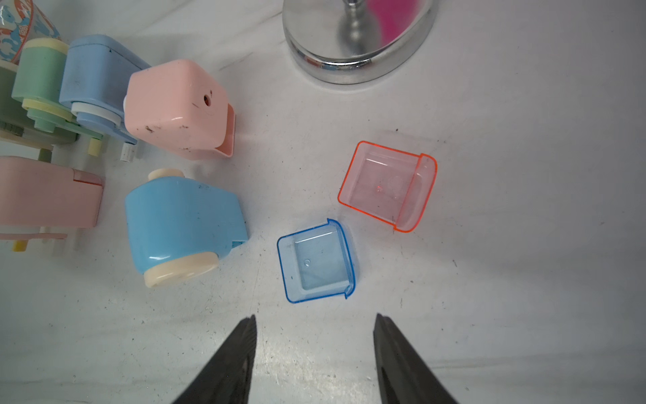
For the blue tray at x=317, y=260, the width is 6.7cm.
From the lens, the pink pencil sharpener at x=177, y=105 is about 17.1cm away.
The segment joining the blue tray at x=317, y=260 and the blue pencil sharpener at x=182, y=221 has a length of 11.2cm.
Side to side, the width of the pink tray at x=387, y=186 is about 7.3cm.
